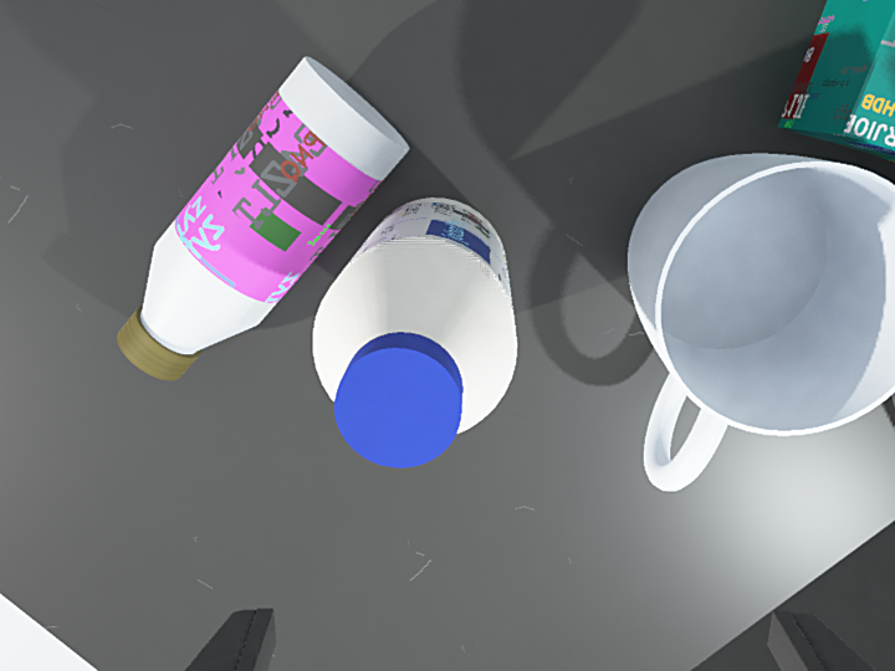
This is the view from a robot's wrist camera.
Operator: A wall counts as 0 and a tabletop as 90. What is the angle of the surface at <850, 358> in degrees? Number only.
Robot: 1
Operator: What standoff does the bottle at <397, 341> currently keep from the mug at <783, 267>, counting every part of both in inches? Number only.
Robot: 1.8
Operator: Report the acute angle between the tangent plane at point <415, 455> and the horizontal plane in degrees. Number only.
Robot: 0
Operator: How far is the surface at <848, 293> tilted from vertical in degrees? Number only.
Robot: 5
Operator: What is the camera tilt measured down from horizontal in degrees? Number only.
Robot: 73
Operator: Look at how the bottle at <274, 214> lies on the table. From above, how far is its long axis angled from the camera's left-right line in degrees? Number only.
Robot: 48
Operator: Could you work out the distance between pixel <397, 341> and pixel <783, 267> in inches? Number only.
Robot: 8.1
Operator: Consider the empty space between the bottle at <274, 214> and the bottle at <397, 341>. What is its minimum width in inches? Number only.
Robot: 0.4
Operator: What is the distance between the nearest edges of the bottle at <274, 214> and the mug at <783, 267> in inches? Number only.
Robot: 3.6
